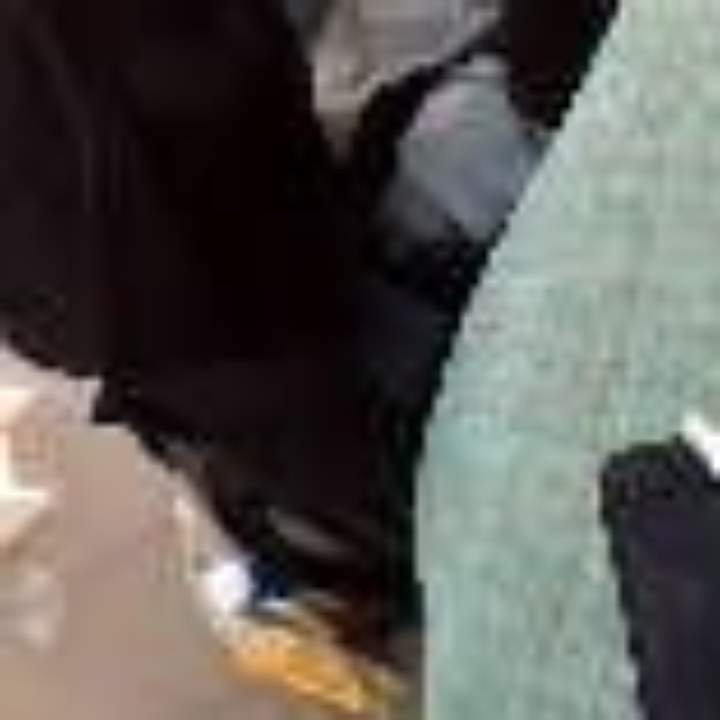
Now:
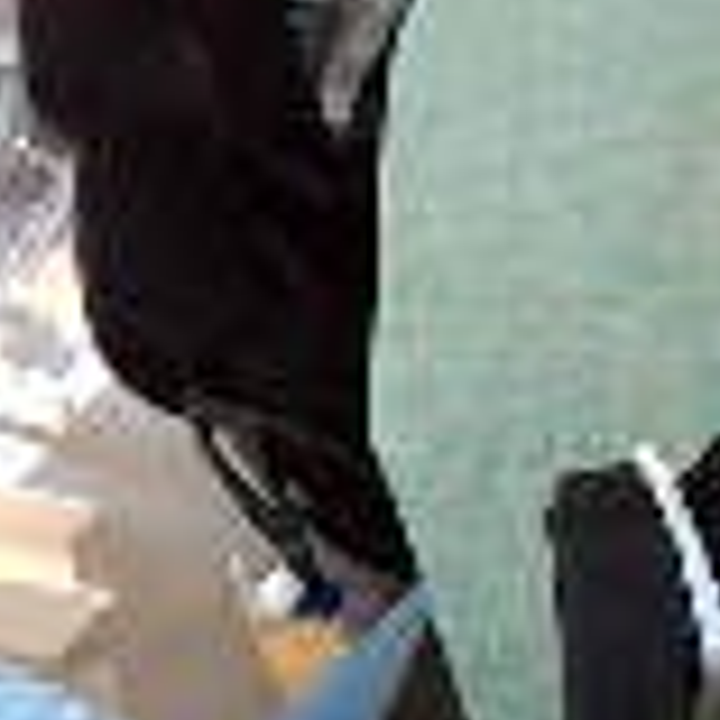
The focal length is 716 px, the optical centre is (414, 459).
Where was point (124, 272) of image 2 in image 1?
[17, 272]
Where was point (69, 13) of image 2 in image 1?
out of view
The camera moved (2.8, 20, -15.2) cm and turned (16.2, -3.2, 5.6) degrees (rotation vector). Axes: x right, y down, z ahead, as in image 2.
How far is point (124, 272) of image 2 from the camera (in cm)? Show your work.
Match in image 1: (17, 272)
Lens distortion: too large to triangulate
Depth by eye ≈ 58.5 cm
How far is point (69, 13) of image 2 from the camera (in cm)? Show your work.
Match in image 1: out of view, so can't triangulate
Depth by eye ≈ 46.6 cm
